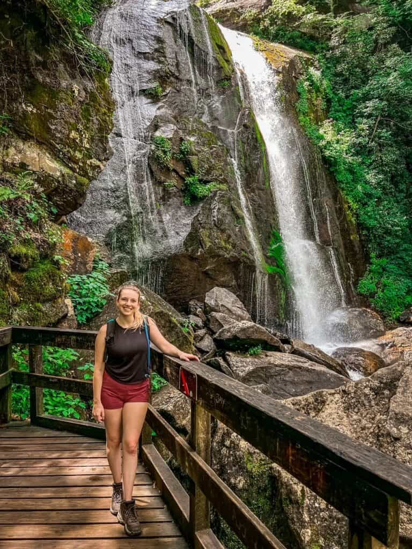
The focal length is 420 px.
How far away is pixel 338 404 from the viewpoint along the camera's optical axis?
3.63 meters

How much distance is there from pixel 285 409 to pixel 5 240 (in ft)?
18.4

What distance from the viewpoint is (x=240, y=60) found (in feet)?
61.1

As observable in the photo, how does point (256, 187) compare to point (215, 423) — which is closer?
point (215, 423)

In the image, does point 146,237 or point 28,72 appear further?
point 146,237

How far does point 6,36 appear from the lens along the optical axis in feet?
24.5

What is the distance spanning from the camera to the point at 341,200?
18.4 meters

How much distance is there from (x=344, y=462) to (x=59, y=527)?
6.92 ft

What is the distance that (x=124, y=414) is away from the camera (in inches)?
104

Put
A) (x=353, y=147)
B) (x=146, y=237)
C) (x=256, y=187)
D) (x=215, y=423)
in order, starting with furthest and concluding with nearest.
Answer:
(x=353, y=147)
(x=256, y=187)
(x=146, y=237)
(x=215, y=423)

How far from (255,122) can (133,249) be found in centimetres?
813

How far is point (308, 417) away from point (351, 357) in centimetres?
1091

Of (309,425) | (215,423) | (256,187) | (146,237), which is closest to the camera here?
(309,425)

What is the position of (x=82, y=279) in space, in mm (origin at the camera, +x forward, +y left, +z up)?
(8141, 2412, -99)

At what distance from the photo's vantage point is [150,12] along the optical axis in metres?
15.0

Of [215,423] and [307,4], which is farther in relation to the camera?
[307,4]

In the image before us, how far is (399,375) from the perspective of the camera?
140 inches

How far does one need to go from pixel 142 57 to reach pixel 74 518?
14488 millimetres

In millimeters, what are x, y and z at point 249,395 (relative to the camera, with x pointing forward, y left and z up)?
(1916, -201, -558)

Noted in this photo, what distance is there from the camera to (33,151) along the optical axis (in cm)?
805

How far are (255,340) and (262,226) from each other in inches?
245

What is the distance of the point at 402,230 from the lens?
60.8 feet

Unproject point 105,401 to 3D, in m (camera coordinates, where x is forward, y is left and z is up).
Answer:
(2.63, 0.63, -0.80)
